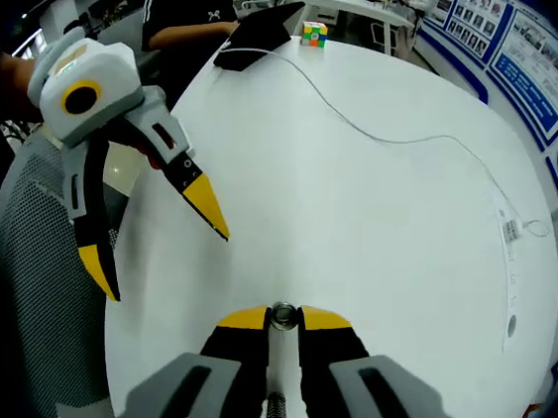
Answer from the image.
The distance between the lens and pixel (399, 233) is 20.0 cm.
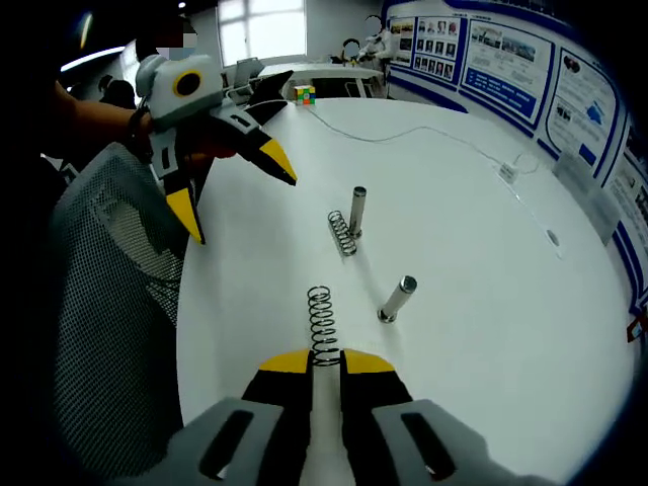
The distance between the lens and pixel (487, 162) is 36.7 cm.
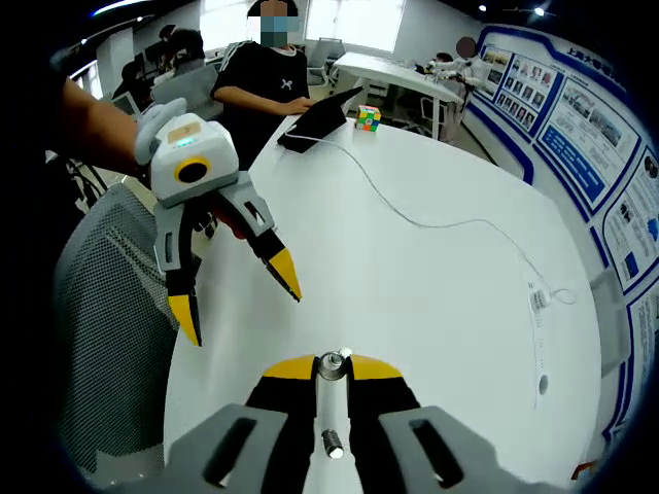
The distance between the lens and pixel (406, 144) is 49.5 cm.
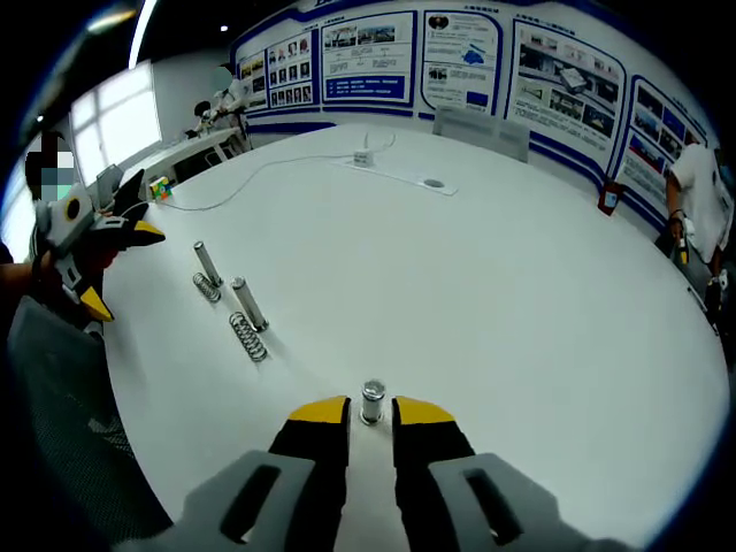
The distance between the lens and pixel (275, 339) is 19.3 cm.
